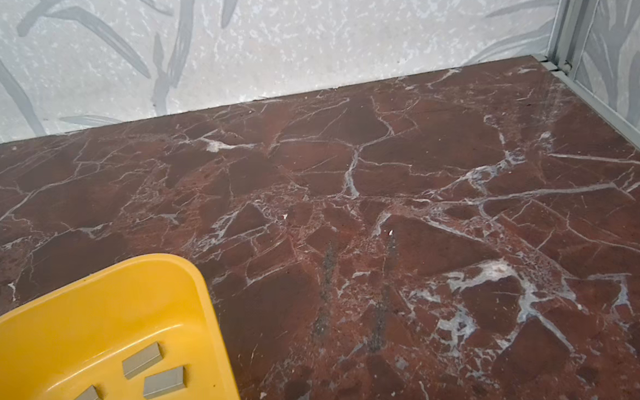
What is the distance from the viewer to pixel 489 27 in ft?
1.76

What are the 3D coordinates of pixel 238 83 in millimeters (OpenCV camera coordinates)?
(-125, -166, 569)

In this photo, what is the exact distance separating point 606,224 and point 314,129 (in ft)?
1.00

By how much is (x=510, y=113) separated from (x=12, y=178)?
631mm

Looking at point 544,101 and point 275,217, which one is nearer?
point 275,217

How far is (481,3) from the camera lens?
0.52 m

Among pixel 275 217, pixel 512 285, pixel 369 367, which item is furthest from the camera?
pixel 275 217

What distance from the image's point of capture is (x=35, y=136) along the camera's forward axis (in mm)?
606

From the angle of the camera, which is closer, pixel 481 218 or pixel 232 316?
pixel 232 316

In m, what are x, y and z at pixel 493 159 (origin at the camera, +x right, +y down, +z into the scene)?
(0.176, -0.038, 0.377)

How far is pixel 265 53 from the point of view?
21.53 inches

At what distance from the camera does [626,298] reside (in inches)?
9.95

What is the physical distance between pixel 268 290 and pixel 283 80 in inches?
14.20

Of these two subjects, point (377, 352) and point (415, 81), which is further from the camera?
point (415, 81)

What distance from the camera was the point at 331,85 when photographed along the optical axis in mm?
578

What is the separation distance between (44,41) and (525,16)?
675 mm

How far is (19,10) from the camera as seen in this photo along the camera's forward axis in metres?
0.50

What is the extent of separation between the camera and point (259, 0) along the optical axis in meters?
0.51

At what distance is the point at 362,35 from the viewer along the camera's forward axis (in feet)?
1.76

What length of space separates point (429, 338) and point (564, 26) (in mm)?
484

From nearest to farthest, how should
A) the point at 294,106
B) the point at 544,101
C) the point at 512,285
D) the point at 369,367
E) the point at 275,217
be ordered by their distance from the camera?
the point at 369,367
the point at 512,285
the point at 275,217
the point at 544,101
the point at 294,106

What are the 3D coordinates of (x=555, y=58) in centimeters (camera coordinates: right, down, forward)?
(33.9, -19.0, 54.0)

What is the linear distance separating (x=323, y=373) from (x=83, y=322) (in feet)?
0.56
